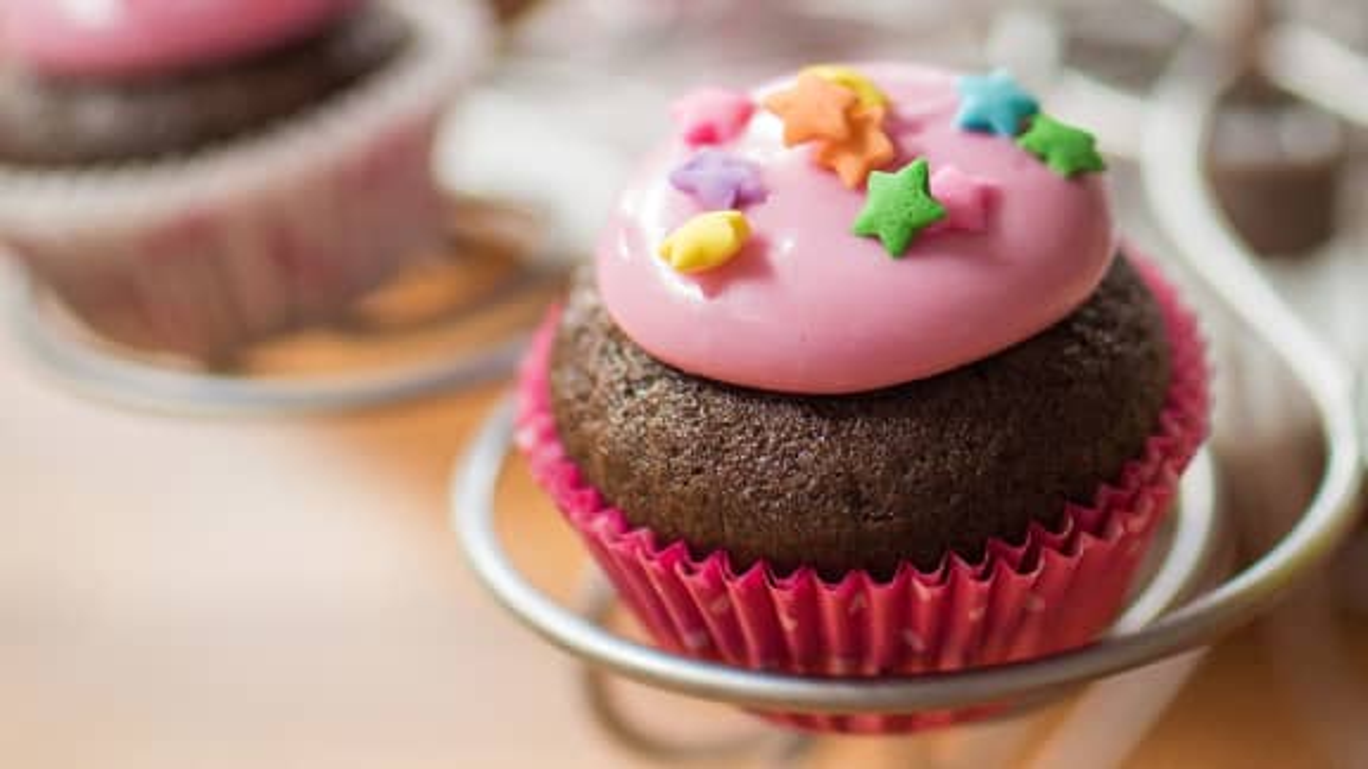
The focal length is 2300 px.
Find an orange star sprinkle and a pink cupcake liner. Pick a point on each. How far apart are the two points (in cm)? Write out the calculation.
Orange star sprinkle: pixel (813, 110), depth ≈ 24.1 cm
Pink cupcake liner: pixel (898, 606), depth ≈ 23.9 cm
Difference in the image plane ≈ 5.2 cm
Depth difference = 24.1 - 23.9 = 0.2 cm
Distance = √(difference in the image plane² + depth difference²) = √(5.2² + 0.2²) = 5.2 cm
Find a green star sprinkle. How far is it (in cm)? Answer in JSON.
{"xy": [898, 207], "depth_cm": 23.1}
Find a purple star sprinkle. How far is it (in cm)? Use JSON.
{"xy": [720, 181], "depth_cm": 23.9}
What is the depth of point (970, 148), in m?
0.243
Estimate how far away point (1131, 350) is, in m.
0.244
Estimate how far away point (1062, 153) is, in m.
0.241
